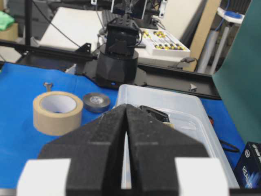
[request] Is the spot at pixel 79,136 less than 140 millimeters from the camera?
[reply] Yes
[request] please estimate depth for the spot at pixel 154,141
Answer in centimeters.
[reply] About 9.2 centimeters
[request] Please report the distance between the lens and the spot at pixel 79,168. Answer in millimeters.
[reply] About 78 millimeters
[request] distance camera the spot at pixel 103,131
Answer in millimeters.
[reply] About 104 millimeters
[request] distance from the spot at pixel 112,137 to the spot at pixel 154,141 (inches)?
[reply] About 0.6 inches
